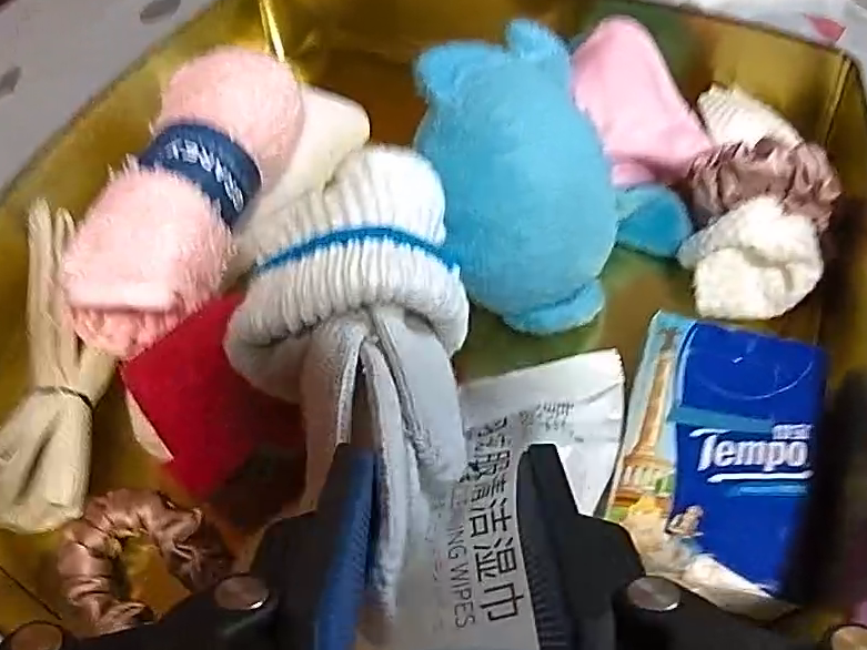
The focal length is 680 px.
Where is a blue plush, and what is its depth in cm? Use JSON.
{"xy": [517, 154], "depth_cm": 17.2}
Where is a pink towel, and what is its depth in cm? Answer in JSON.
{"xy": [148, 254], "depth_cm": 17.8}
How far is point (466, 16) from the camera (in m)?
0.285
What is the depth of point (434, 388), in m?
0.146
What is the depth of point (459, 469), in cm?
14.7
